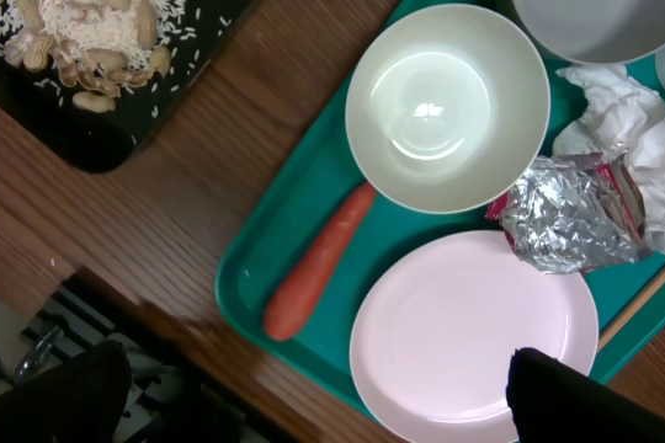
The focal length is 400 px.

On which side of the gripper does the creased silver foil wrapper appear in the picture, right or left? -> right
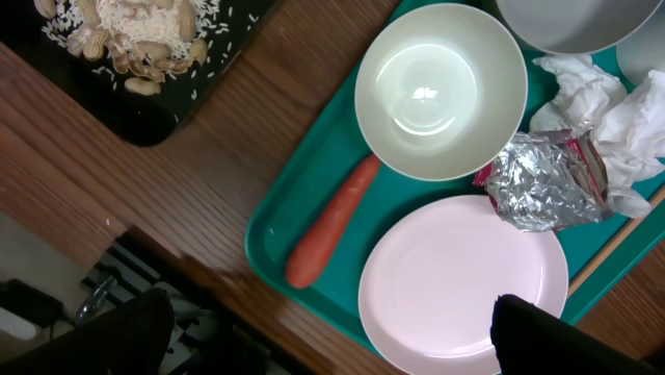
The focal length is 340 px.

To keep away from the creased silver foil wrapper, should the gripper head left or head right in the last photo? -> left
